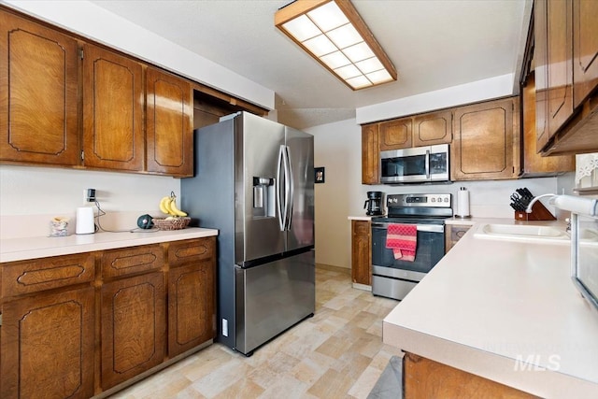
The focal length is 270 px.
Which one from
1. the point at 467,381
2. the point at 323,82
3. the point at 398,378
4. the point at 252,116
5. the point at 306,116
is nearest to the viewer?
the point at 467,381

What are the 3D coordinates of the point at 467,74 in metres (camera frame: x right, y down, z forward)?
(1.75, -1.30, 2.77)

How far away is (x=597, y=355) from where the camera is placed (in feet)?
1.36

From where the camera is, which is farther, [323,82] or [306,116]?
[306,116]

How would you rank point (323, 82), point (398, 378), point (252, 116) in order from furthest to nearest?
point (323, 82) > point (252, 116) > point (398, 378)

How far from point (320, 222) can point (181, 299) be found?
9.82 ft

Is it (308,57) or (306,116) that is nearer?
(308,57)

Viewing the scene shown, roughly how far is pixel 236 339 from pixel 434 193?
9.28 feet

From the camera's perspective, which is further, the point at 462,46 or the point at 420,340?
the point at 462,46

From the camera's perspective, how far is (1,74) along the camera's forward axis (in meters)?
1.44

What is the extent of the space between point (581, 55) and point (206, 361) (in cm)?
241

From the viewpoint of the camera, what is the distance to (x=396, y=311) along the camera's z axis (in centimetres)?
59

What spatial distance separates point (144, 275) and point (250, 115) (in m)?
1.35

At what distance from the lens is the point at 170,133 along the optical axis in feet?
7.22

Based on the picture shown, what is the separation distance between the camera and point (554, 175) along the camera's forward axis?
2.65 m

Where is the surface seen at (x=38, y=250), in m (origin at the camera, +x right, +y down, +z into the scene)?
(-1.28, 0.25, 1.31)

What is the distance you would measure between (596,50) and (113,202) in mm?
2629

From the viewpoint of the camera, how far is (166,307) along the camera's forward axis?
6.09ft

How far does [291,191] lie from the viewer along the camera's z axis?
7.71 ft

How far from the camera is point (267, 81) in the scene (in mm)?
2889

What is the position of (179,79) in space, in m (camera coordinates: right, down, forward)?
(-1.02, -1.03, 2.28)

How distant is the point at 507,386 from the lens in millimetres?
444

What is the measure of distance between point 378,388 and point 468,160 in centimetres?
257
